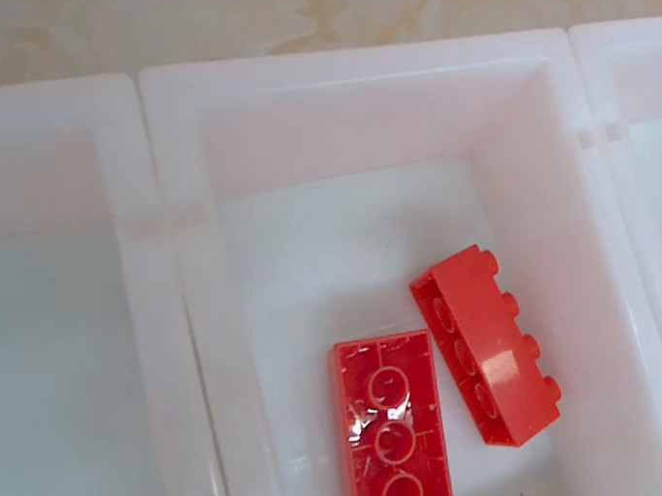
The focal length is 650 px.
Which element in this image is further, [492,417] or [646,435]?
[492,417]

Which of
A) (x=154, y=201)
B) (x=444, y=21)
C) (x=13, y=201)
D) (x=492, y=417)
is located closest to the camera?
(x=154, y=201)

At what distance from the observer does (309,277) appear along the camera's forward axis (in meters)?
0.246

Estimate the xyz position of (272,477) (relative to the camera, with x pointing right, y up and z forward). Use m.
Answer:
(-0.011, -0.048, 0.159)

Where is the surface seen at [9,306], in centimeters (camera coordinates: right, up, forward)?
(-9.0, -1.6, 23.6)

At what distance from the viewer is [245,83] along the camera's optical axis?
0.581 ft

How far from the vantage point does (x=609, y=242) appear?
18.0cm

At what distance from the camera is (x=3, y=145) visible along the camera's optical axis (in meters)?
0.173

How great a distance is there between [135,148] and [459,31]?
0.159 m

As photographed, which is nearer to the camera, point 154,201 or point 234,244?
point 154,201

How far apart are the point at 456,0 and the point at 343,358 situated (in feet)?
0.512

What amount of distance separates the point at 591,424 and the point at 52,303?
0.174 metres

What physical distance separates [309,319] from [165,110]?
3.67 inches

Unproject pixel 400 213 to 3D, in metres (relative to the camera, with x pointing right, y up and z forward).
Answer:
(0.028, 0.013, 0.254)

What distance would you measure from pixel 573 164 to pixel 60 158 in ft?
0.436

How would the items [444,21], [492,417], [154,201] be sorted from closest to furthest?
[154,201] < [492,417] < [444,21]

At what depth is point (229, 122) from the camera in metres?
0.185

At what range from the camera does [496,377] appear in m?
0.213

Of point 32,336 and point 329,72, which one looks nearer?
point 329,72

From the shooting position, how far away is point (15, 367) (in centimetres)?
23.3

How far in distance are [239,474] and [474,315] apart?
3.61 inches

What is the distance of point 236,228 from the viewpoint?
0.247 metres

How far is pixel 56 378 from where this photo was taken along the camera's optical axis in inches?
9.19
